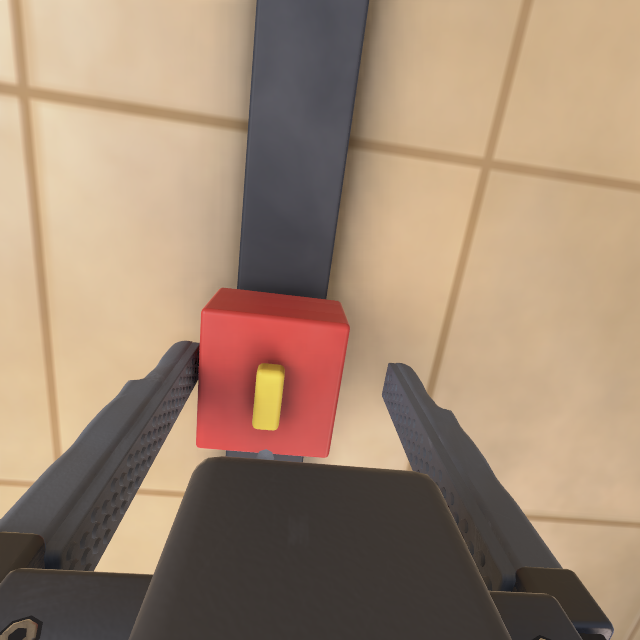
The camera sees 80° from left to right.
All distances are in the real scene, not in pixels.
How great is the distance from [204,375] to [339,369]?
0.05 m

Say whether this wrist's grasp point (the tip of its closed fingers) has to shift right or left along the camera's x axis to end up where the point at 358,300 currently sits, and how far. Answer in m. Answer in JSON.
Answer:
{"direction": "right", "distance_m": 0.033}

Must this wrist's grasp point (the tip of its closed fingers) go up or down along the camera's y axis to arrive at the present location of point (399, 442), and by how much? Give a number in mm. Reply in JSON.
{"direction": "down", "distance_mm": 56}

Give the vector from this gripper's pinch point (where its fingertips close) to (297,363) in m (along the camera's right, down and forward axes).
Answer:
(0.003, -0.005, -0.023)

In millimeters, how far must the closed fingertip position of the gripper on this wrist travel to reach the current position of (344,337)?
36

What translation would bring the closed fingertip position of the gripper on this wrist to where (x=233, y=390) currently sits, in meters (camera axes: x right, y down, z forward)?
(-0.022, 0.005, -0.021)

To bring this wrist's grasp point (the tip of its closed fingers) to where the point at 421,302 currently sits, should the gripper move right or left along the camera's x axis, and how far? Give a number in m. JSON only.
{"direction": "right", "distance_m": 0.068}

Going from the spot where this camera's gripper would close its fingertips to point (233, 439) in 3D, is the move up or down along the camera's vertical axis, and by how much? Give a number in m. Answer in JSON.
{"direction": "down", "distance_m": 0.026}

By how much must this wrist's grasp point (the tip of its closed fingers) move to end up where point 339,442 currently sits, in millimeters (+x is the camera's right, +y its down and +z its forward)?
(23, 55, 72)

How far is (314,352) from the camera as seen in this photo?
0.14 meters

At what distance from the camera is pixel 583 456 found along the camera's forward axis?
0.25 metres

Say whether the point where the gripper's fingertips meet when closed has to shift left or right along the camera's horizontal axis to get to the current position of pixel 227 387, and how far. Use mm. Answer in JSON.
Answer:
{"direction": "left", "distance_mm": 24}

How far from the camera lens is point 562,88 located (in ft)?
0.60

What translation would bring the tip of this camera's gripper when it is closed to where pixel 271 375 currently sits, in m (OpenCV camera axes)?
(-0.006, -0.002, -0.032)

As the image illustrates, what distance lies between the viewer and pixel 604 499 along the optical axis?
0.871ft

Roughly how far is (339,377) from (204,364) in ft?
0.17

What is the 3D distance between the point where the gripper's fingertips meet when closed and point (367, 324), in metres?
0.07

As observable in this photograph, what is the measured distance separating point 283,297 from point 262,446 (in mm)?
62

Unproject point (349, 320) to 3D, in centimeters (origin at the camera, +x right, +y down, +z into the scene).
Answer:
(1.7, 0.0, 21.4)

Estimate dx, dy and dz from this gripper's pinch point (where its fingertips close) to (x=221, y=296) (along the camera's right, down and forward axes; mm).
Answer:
(-29, -31, -14)
